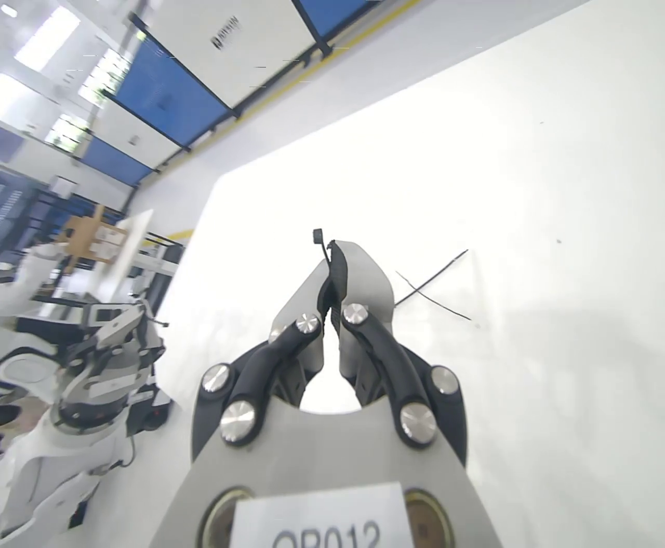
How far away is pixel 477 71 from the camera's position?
307mm

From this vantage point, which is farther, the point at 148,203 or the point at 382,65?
the point at 148,203

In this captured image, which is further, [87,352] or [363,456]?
[87,352]

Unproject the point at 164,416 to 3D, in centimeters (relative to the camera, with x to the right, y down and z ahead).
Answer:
(-121.4, 110.1, 163.9)

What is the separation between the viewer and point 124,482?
1.71 m

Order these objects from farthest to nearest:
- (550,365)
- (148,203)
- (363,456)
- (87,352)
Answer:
(148,203)
(87,352)
(550,365)
(363,456)

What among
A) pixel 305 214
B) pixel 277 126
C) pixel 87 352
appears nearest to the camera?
pixel 87 352

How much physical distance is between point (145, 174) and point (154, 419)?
13.499 feet

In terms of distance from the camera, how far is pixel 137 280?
264.0cm

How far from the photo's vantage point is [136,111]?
2.91 meters

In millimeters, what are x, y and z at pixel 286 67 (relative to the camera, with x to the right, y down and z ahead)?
(-460, -1836, 2194)

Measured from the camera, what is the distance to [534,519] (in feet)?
0.50

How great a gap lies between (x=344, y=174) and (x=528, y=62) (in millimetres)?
254

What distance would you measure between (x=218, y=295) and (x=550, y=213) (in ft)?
1.73

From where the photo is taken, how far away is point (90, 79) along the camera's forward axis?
3.62m

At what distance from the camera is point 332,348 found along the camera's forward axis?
0.29 m

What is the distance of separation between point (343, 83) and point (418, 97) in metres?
1.68

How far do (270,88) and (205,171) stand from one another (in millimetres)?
1175

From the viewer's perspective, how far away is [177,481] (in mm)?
1430

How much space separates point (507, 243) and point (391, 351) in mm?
218

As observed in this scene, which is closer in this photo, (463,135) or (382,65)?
(463,135)

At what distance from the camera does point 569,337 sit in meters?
0.18

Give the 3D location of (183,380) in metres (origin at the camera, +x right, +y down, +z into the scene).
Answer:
(-0.293, 0.229, 0.447)
